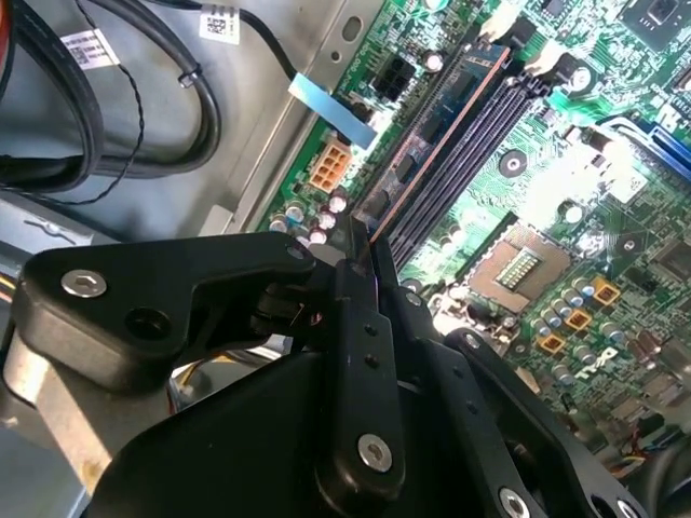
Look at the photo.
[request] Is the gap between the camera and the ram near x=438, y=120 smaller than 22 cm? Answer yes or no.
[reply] yes
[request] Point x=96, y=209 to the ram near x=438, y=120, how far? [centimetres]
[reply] I get 16.1 cm.
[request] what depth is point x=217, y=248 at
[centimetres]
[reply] 9.6 cm or so.
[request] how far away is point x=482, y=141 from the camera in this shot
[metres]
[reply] Its depth is about 0.171 m.
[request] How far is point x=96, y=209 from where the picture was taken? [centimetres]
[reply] It's 20.0 cm away.
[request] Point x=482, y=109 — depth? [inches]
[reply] 6.5 in, roughly.
